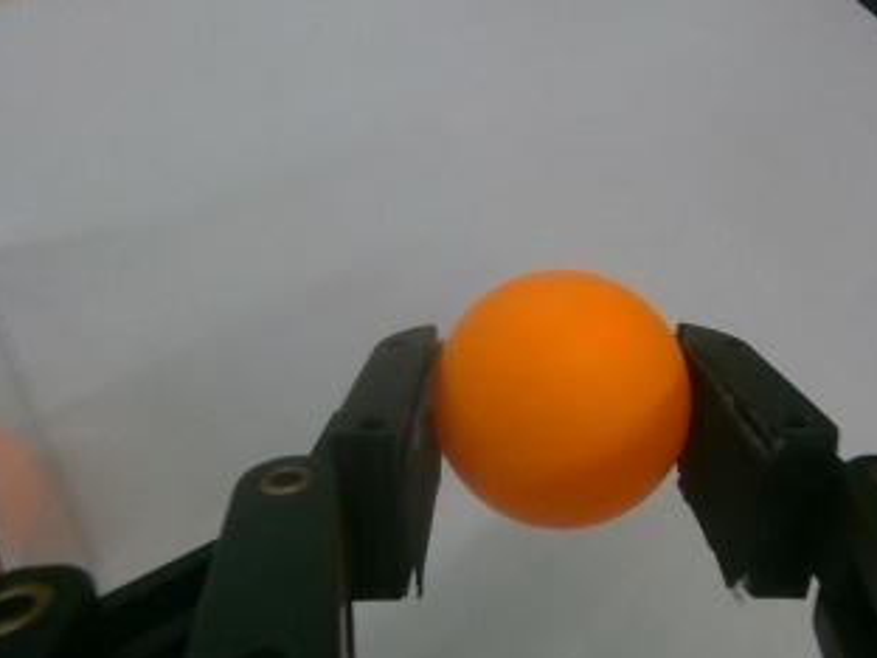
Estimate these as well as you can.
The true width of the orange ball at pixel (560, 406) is 3.6 centimetres.
